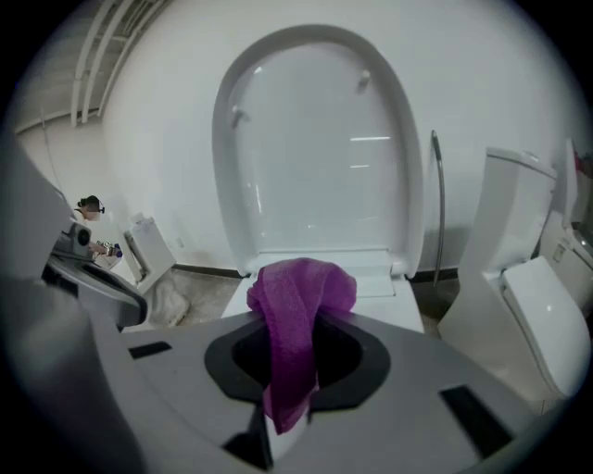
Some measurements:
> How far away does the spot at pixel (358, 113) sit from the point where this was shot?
7.6 inches
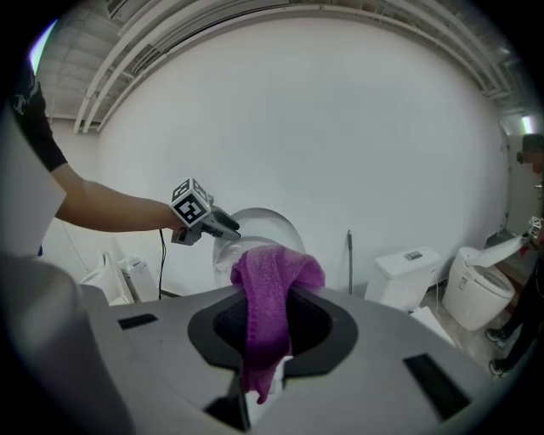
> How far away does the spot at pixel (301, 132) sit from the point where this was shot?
25.5 inches
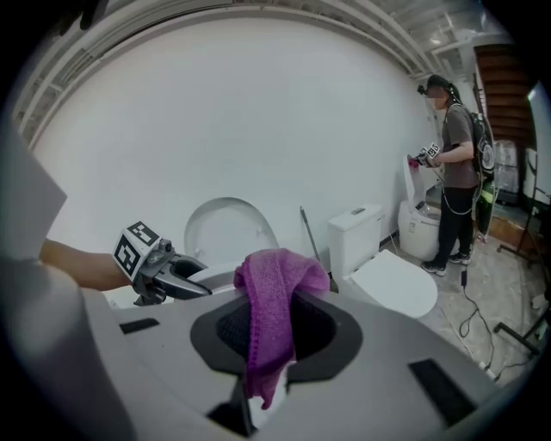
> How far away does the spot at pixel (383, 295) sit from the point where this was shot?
19.3 inches
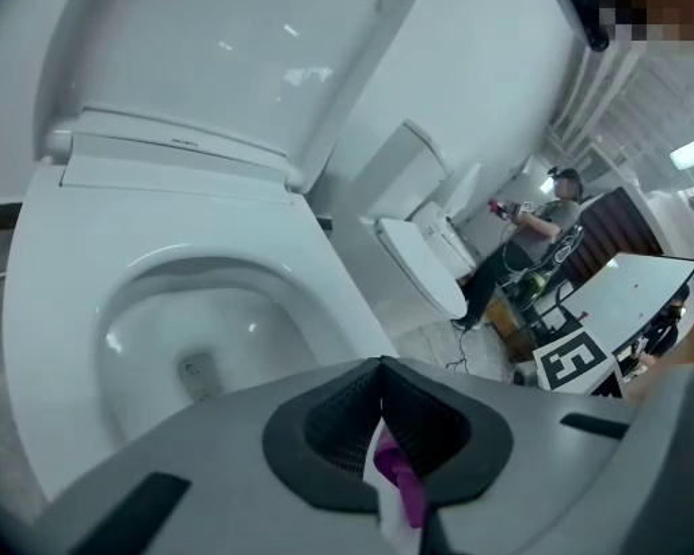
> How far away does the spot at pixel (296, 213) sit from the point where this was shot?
13.0 inches
